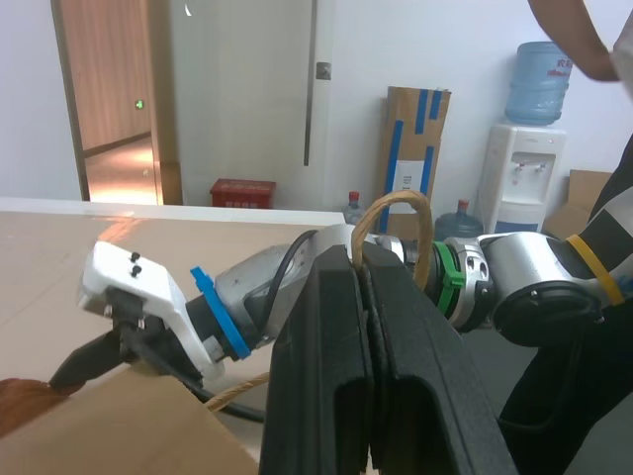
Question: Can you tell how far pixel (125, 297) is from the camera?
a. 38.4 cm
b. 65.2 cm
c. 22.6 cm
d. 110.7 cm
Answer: c. 22.6 cm

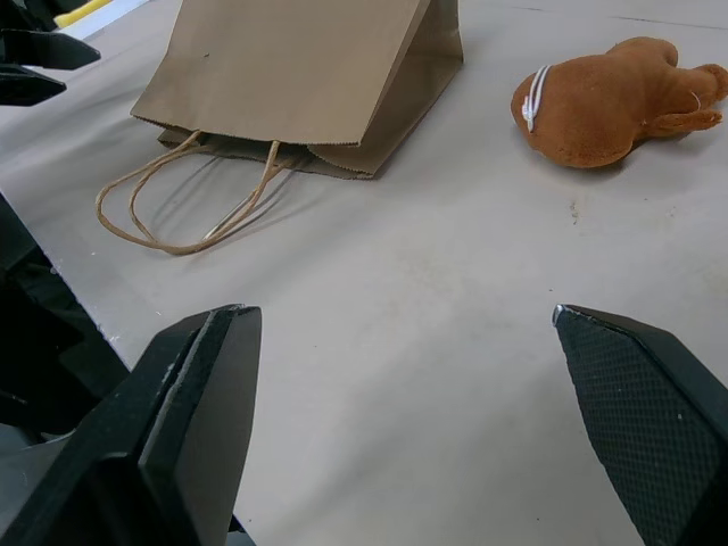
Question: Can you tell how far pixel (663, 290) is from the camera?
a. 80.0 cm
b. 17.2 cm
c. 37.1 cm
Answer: b. 17.2 cm

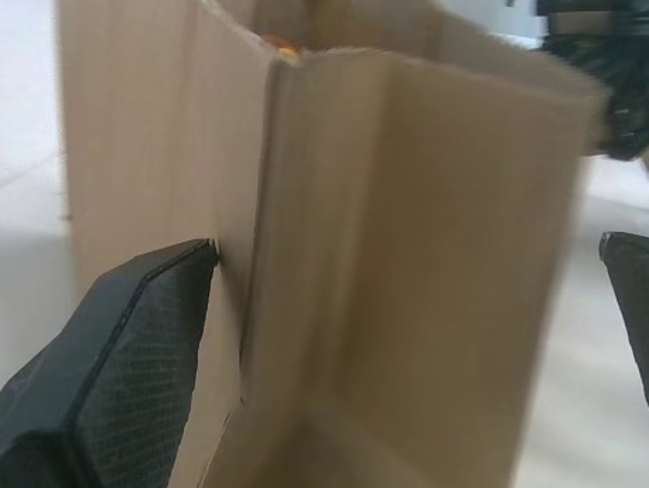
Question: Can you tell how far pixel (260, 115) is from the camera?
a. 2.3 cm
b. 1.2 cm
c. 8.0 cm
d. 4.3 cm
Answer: c. 8.0 cm

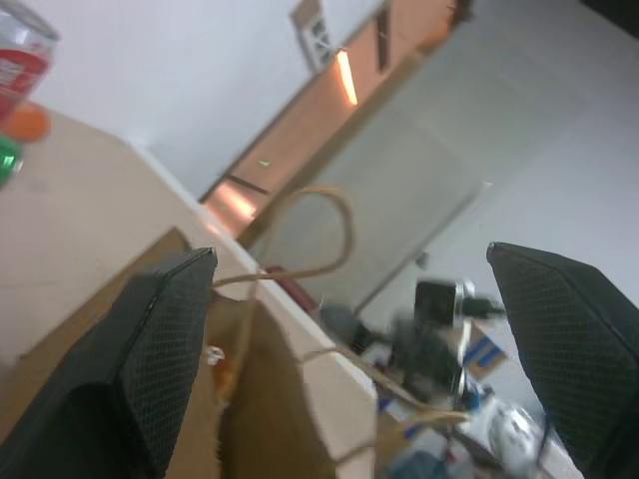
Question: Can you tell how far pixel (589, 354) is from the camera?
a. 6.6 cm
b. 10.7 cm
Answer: a. 6.6 cm

